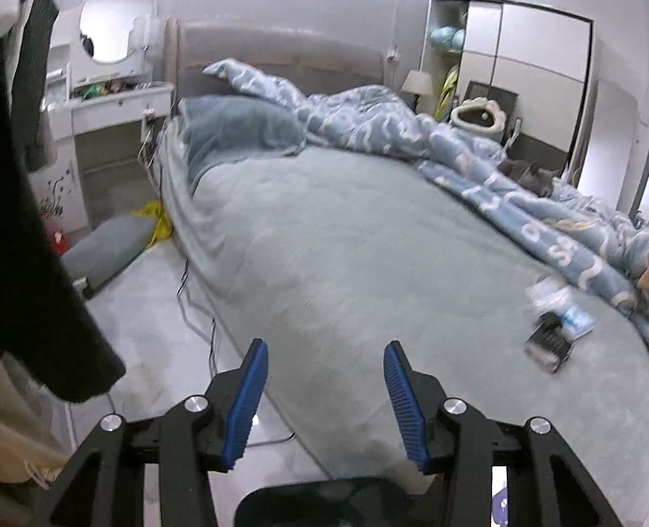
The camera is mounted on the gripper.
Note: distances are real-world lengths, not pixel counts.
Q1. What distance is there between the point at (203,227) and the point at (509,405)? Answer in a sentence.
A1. I'd say 76.5cm.

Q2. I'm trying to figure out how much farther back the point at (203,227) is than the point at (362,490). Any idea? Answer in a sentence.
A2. It's 44.9cm deeper.

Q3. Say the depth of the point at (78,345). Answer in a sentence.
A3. The depth is 29.5cm.

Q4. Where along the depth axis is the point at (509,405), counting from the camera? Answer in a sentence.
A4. It's roughly 24.1cm from the lens.

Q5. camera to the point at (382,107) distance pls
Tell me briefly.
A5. Roughly 149.9cm.

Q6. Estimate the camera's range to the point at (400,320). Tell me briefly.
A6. 34.6cm.

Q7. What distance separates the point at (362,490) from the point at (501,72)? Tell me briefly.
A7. Around 266.3cm.

